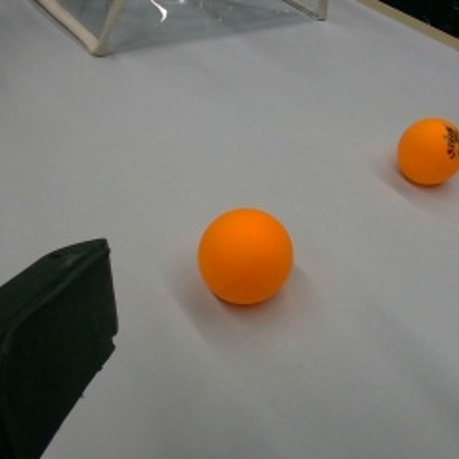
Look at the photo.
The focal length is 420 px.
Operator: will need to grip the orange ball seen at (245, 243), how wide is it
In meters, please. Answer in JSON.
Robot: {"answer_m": 0.04}
